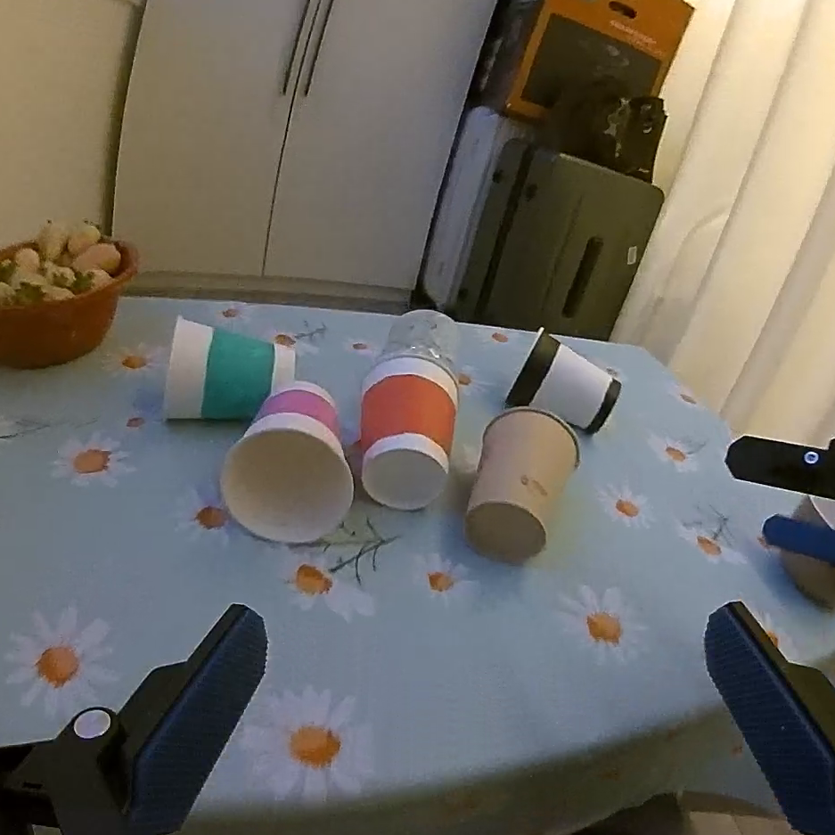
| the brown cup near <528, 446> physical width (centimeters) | 5 |
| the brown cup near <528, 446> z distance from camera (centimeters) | 35 |
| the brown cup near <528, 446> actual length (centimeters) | 10 |
